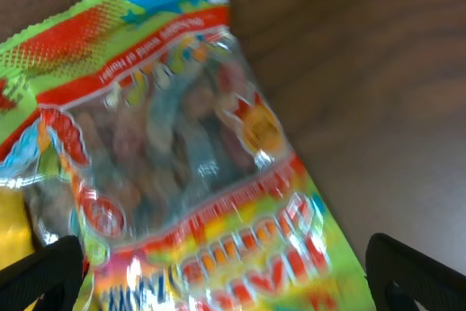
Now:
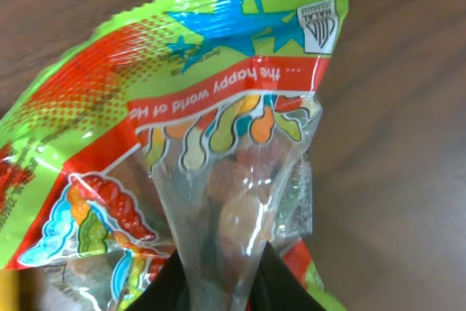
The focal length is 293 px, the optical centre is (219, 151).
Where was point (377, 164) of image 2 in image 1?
[324, 134]
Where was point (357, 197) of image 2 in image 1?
[307, 161]
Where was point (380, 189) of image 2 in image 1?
[326, 155]
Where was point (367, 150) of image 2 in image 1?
[317, 122]
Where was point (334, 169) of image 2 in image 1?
[289, 136]
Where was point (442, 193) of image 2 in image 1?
[374, 160]
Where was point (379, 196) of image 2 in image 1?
[325, 161]
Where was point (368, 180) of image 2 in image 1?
[316, 147]
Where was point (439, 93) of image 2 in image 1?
[374, 79]
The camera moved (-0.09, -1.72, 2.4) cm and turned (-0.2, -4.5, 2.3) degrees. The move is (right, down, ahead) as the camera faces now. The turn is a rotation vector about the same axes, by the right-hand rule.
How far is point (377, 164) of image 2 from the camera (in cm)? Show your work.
Match in image 1: (324, 134)
Lens distortion: small
Corrected for the turn = (324, 134) rotated by (0.2, 4.5, -2.3) degrees = (350, 128)
Disparity in y = 128 - 164 = -36 px
Pixels from centre = 128 - 151 = -23 px
Depth = (focal length · move down - pixels from centre · move ahead) / disparity = (293 · (-1.72) - (-23) · 2.4) / (-36) = (-503.96 - (-55.2)) / (-36) = -448.76 / (-36) = 12.5 cm
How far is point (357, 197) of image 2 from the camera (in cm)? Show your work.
Match in image 1: (307, 161)
Lens distortion: small
Corrected for the turn = (307, 161) rotated by (0.2, 4.5, -2.3) degrees = (333, 156)
Disparity in y = 156 - 197 = -41 px
Pixels from centre = 156 - 151 = 5 px
Depth = (focal length · move down - pixels from centre · move ahead) / disparity = (293 · (-1.72) - 5 · 2.4) / (-41) = (-503.96 - 12) / (-41) = -515.96 / (-41) = 12.6 cm
